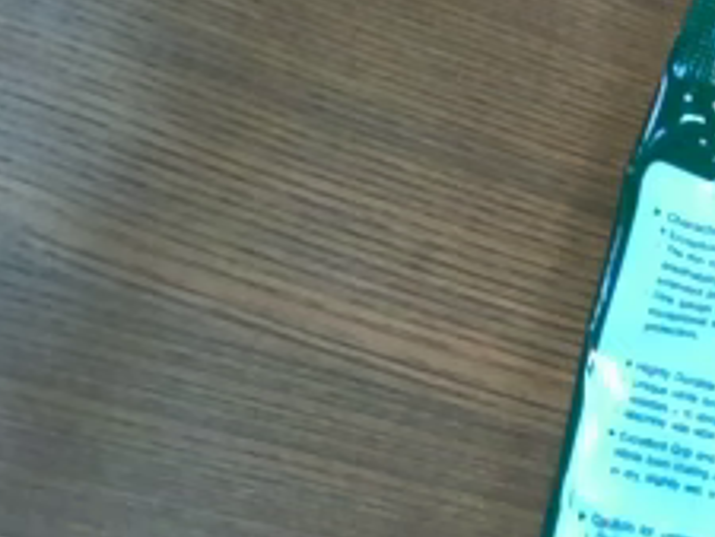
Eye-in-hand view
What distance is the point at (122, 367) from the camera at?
Around 23.3 centimetres.
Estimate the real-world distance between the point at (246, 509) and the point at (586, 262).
Straight line: 9.1 centimetres.
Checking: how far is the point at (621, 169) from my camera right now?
The point at (621, 169) sits about 23.2 centimetres away.
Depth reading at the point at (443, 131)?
That's 23.4 centimetres.
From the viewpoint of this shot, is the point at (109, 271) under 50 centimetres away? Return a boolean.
True
